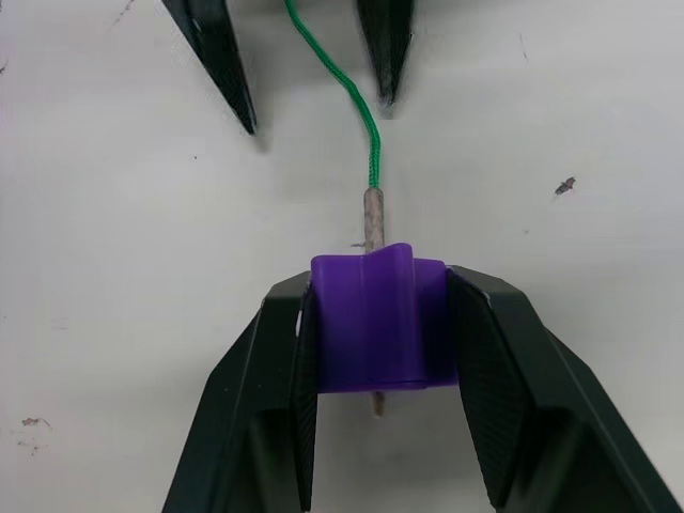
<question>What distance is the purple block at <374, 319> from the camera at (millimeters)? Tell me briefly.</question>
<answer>Looking through the camera, the purple block at <374, 319> is about 84 millimetres away.</answer>
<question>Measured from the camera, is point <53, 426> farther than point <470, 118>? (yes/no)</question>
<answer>no</answer>
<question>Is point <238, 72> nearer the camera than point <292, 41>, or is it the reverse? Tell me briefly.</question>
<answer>The nearer to the camera, of point <238, 72> and point <292, 41>, is point <238, 72>.</answer>
